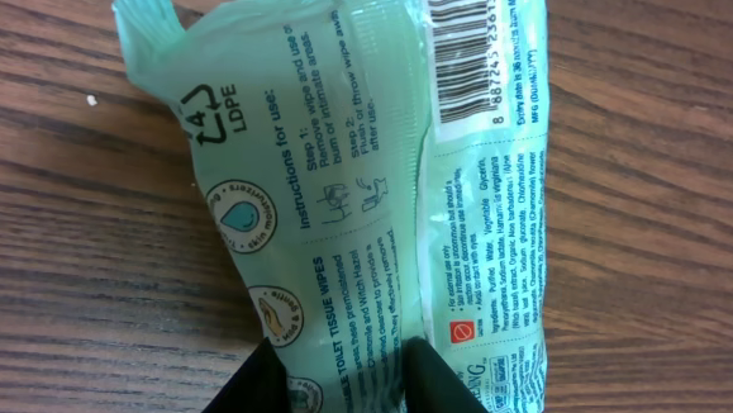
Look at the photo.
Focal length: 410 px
Depth to pixel (552, 22), please. Tell me briefly.
10.7 cm or so.
Guess how far pixel (632, 72) is from the lens. Tell me briefly.
Estimated at 11.5 cm.
Less than 20 cm between the lens and pixel (162, 357)?
Yes.
Give me the direct distance from pixel (632, 72) to pixel (548, 300). Answer in a sentence.
It's about 6.9 cm.
How much distance separates the camera from pixel (253, 332)? Tell me briefly.
Close to 10.5 cm.
What's the camera's distance to pixel (591, 72)? Answer in a sentence.
The depth is 11.2 cm.
